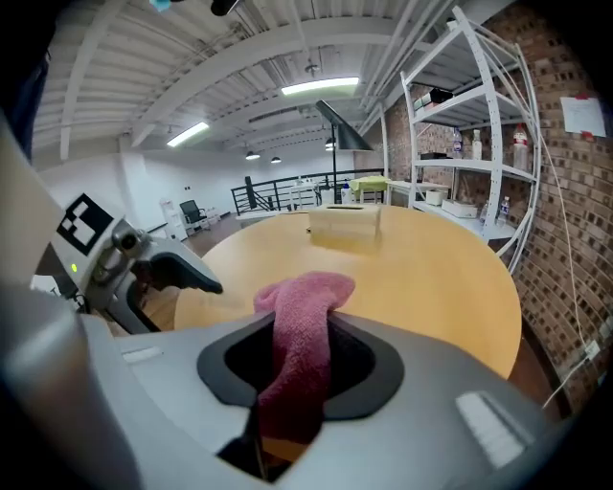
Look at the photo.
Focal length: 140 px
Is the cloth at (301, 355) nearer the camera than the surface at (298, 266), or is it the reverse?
The cloth at (301, 355)
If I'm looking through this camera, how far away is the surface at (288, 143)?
4.69 meters
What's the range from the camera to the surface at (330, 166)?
4.96 meters
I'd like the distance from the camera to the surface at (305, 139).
4.60 meters
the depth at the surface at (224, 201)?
4.36 meters
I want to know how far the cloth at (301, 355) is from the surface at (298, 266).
0.29 meters
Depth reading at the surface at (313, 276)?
0.11 meters
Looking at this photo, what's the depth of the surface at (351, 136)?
0.45 meters
